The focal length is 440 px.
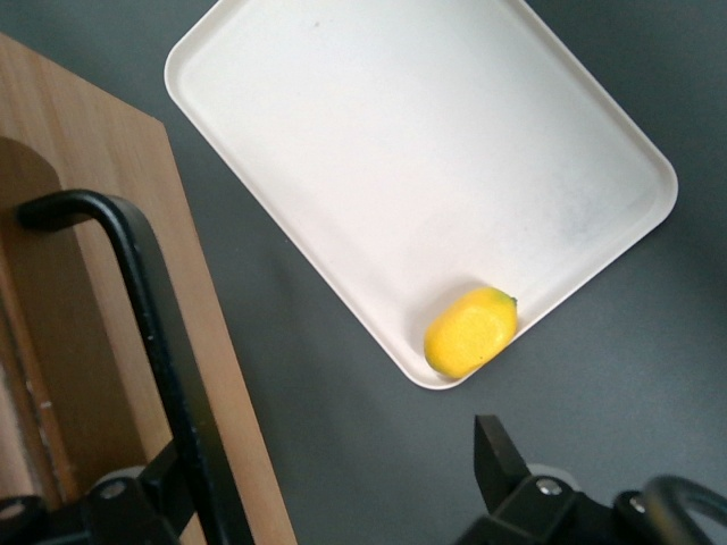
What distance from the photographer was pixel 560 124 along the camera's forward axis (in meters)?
0.35

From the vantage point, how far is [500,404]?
37.8cm

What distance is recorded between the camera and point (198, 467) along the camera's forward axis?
0.11 m

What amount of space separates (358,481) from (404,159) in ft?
0.96

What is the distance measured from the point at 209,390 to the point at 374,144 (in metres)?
0.26

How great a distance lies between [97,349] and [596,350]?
0.36 metres

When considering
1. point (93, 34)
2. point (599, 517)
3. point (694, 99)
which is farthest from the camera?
point (93, 34)

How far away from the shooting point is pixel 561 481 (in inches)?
3.77

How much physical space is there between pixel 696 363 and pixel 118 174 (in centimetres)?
42.8

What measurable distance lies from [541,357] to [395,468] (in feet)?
0.53

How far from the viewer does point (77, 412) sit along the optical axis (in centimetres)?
12.3

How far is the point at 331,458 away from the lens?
0.40 meters

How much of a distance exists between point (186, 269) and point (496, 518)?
0.567 ft

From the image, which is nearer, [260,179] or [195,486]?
[195,486]

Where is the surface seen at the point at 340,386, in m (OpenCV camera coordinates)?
(-0.026, 0.103, 0.395)

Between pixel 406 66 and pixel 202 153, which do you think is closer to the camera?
pixel 406 66

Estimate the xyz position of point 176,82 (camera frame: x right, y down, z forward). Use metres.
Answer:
(-0.173, -0.172, 0.390)

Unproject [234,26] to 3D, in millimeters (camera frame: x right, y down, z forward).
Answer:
(-118, -218, 383)

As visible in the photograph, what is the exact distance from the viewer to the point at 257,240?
0.40m

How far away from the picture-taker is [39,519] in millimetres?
94

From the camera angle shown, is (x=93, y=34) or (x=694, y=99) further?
(x=93, y=34)

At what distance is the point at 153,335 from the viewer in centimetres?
11.2

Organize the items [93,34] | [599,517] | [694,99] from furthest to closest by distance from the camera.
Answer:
[93,34]
[694,99]
[599,517]
